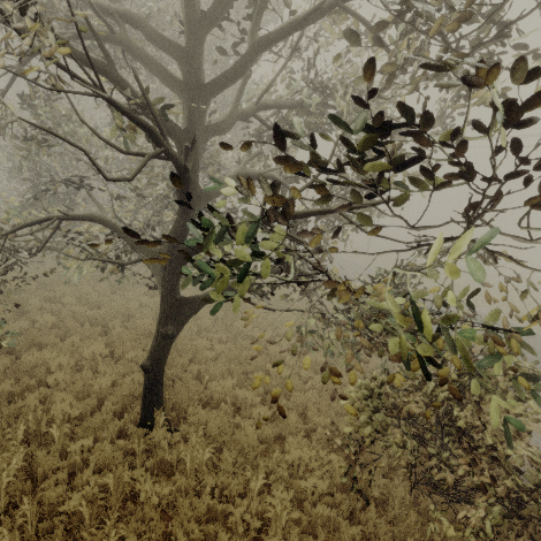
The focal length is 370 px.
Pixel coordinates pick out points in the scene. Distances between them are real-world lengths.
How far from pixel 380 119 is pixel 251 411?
686 centimetres

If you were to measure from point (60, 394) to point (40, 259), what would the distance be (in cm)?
1350

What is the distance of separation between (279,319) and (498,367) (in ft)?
37.6

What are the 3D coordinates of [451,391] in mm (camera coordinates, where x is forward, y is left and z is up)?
(2487, -1183, -813)

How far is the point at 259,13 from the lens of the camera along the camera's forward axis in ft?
18.9

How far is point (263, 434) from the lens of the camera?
23.8 feet

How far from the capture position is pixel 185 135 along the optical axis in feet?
20.1

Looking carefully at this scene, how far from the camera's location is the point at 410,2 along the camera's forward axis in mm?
3912

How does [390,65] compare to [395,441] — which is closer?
[390,65]

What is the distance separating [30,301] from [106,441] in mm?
8230

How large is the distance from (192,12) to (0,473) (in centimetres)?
732

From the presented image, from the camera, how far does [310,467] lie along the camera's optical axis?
20.8ft

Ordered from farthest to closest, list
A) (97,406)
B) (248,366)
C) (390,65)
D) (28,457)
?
1. (248,366)
2. (97,406)
3. (28,457)
4. (390,65)

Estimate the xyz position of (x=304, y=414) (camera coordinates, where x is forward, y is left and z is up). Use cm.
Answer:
(849, -76, -341)

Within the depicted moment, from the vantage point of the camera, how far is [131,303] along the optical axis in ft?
43.4

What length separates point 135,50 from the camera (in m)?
6.23

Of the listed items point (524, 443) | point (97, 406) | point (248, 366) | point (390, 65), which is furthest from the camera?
point (248, 366)

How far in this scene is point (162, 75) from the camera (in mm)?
6216

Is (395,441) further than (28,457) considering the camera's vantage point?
No

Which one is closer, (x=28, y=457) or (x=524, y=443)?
(x=524, y=443)

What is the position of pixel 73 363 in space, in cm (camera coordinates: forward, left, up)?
(839, 478, -225)

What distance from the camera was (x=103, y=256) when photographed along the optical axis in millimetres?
7621

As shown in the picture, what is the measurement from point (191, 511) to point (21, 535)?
2.22 metres
